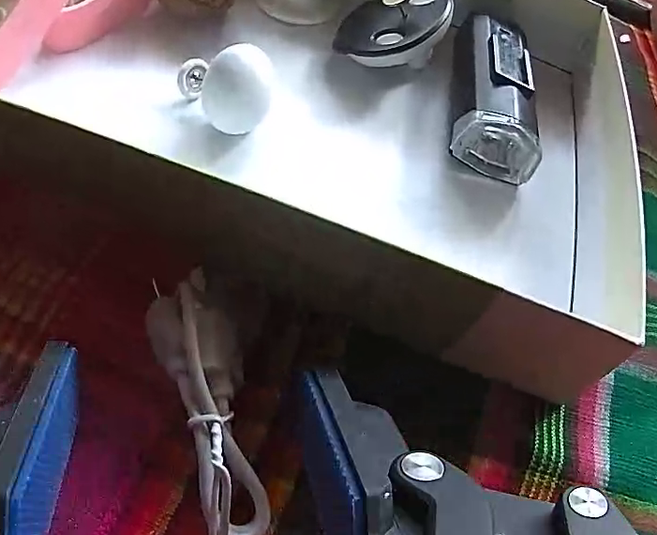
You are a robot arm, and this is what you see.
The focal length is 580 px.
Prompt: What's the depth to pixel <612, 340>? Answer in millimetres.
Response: Approx. 112 millimetres.

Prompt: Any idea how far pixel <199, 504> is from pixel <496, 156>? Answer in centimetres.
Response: Approx. 12.4 centimetres.

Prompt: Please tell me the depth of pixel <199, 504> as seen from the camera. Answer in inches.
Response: Approx. 4.4 inches.

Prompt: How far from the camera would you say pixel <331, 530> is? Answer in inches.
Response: Approx. 3.4 inches.

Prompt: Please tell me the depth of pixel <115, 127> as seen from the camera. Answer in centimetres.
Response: Approx. 15.9 centimetres.

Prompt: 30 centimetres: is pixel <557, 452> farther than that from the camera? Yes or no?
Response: No.

